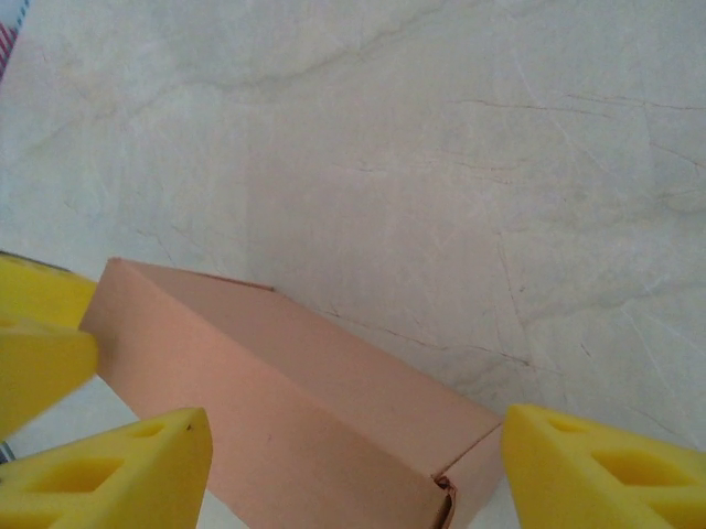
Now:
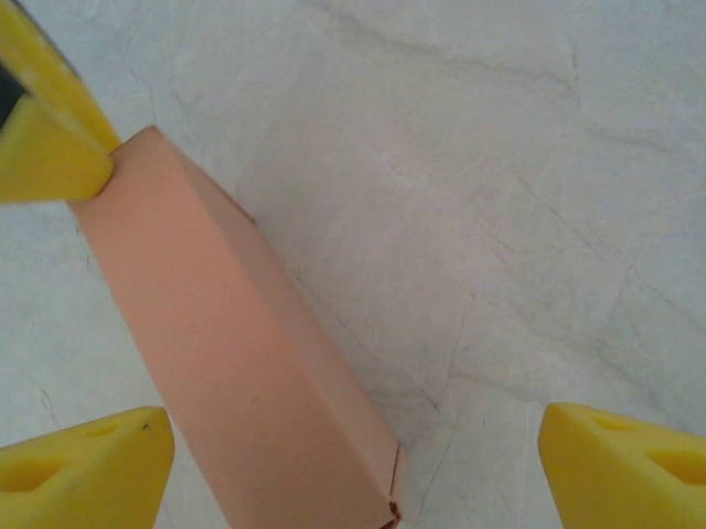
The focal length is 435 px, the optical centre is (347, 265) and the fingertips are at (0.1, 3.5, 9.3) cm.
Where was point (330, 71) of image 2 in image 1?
[272, 128]
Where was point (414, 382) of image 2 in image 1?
[492, 351]
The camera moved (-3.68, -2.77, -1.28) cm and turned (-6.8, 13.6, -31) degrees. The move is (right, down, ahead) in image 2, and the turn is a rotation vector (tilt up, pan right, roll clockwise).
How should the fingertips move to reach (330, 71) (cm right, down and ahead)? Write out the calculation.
Match in image 1: (272, 128)
Lens distortion: small
Without the rotation = (272, 128) rotated by (6.8, -13.6, 31) degrees = (265, 12)
Parallax in x = 265 - 330 = -65 px
Pixels from centre = 265 - 347 = -82 px
Depth = (focal length × move right - pixels from centre × move ahead) / parallax = (435 × (-3.68) - (-82) × (-1.28)) / (-65) = (-1600.8 - 104.96) / (-65) = -1705.76 / (-65) = 26.2 cm
Right of the camera = (x - centre x) × depth / focal length = (330 - 347) × 26.2 / 435 = -1.0 cm
Down from the camera = (y - centre y) × depth / focal length = (71 - 265) × 26.2 / 435 = -11.7 cm
Offset = (right, down, depth) - fingertips = (-1.0, -11.7, 26.2) - (0.1, 3.5, 9.3) = (-1.1, -15.2, 16.9) cm
Would closing now pinch that exact spot? no
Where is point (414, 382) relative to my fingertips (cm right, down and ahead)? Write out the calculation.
Match in image 1: (492, 351)
Lens distortion: small
Without the rotation = (492, 351) rotated by (6.8, -13.6, 31) degrees = (339, 330)
Parallax in x = 339 - 414 = -75 px
Pixels from centre = 339 - 347 = -8 px
Depth = (focal length × move right - pixels from centre × move ahead) / parallax = (435 × (-3.68) - (-8) × (-1.28)) / (-75) = (-1600.8 - 10.24) / (-75) = -1611.04 / (-75) = 21.5 cm
Right of the camera = (x - centre x) × depth / focal length = (414 - 347) × 21.5 / 435 = 3.3 cm
Down from the camera = (y - centre y) × depth / focal length = (382 - 265) × 21.5 / 435 = 5.8 cm
Offset = (right, down, depth) - fingertips = (3.3, 5.8, 21.5) - (0.1, 3.5, 9.3) = (3.2, 2.3, 12.2) cm
Would closing now pinch that exact spot? no
